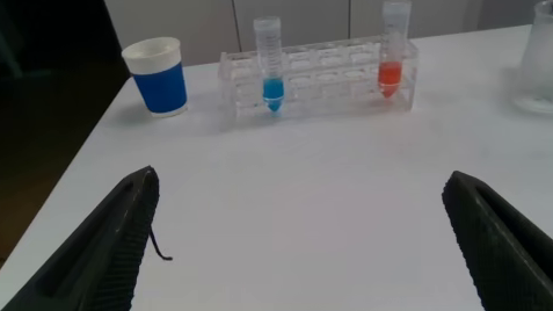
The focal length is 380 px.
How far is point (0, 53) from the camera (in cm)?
293.1
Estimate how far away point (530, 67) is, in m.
0.423
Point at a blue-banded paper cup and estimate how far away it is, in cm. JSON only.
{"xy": [152, 57], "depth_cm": 47.0}
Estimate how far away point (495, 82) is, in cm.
49.7
